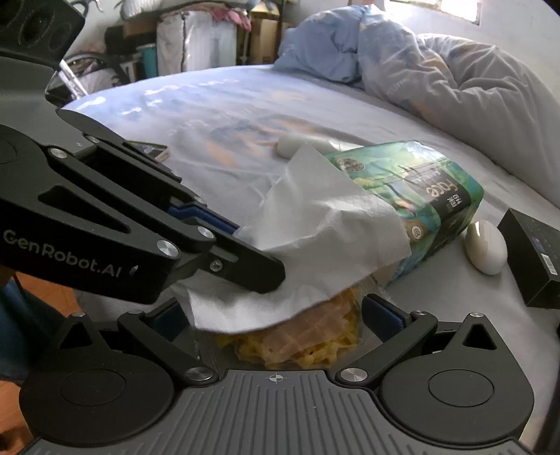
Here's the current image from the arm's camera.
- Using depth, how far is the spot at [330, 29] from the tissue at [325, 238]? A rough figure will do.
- approx. 0.97m
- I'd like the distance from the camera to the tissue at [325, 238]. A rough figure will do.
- approx. 0.12m
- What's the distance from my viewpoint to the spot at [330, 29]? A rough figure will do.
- approx. 0.72m
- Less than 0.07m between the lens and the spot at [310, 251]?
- no
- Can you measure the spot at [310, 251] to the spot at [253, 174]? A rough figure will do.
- approx. 0.15m
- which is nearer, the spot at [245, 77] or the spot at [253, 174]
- the spot at [253, 174]
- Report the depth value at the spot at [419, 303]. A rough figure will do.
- approx. 0.15m
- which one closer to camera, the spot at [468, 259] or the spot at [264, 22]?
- the spot at [468, 259]
